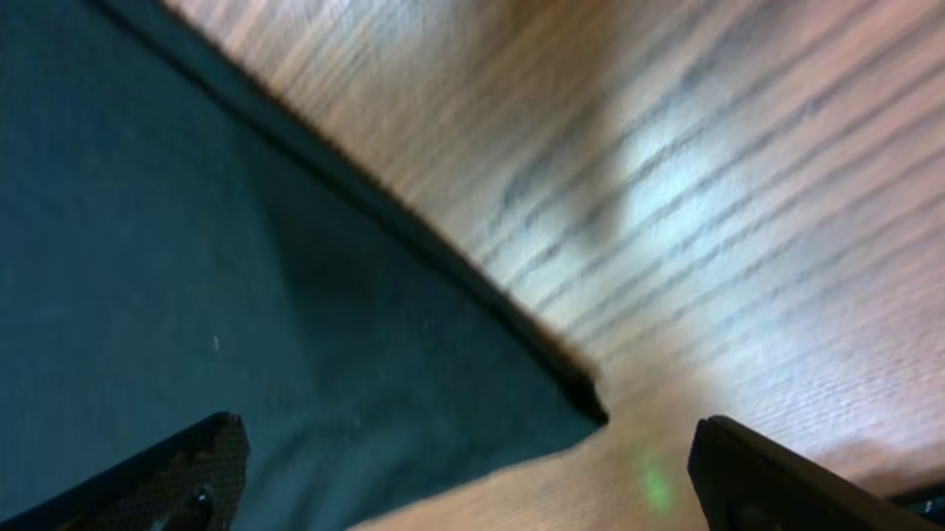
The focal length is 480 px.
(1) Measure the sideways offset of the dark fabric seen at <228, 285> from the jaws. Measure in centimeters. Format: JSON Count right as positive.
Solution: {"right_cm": -7}
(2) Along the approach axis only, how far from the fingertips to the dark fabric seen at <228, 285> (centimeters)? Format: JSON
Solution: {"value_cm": 4}
